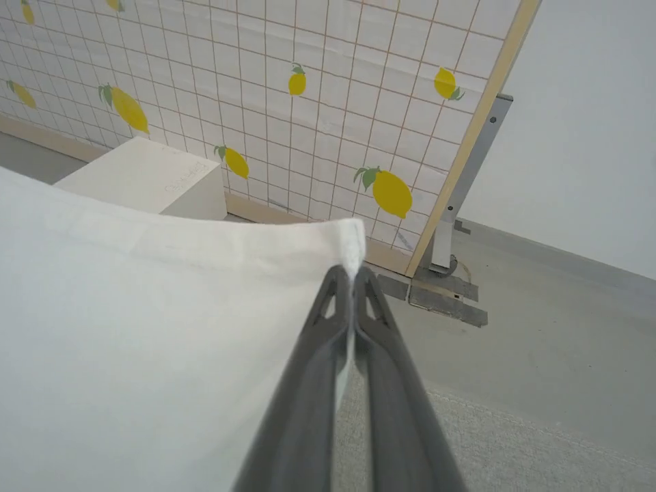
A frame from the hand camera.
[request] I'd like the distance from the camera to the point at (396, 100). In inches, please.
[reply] 19
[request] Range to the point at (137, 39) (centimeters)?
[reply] 58
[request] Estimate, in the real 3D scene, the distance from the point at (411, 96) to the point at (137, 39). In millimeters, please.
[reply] 482
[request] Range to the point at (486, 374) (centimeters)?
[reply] 59
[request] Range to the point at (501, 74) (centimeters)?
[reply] 42
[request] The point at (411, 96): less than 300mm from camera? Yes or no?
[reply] No.
